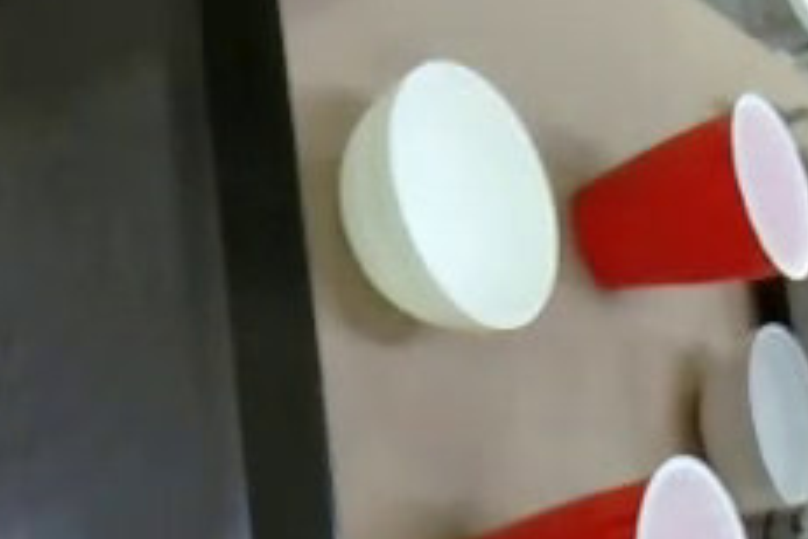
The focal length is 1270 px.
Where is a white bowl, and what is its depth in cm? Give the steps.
Pixel: (445, 187)
Edges: (388, 88), (507, 326)
Size in the image = √((507 - 388)² + (326 - 88)²) = 266 px
Actual size ≈ 10.5 cm
Distance from the camera = focal length · actual size / size in the image = 1270 · 10.5 / 266 = 50.1 cm
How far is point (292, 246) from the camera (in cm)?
44.4
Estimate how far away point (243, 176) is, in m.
0.451
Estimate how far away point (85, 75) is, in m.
0.411
